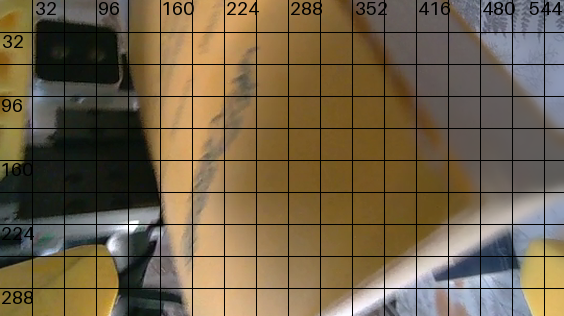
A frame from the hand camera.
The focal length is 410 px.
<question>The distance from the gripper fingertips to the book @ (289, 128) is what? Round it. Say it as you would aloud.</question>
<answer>four centimetres</answer>
